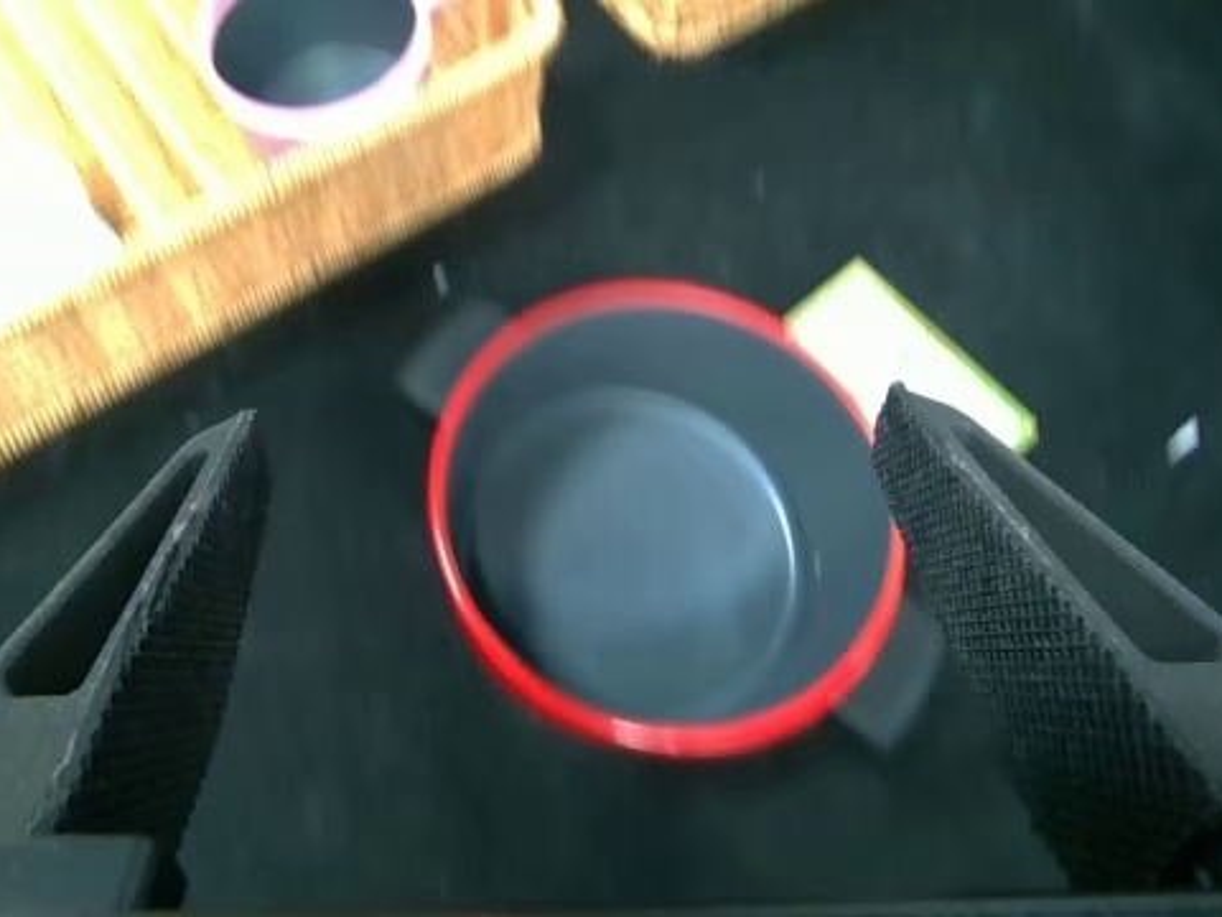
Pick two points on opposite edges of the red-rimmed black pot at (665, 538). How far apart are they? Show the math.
True size ≈ 15.1 cm
Opposite edges: (613, 284), (715, 755)
Size in pixels = √((715 − 613)² + (755 − 284)²) = 482 px
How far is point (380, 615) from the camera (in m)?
0.299
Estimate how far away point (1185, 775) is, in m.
0.067
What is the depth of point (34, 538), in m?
0.301
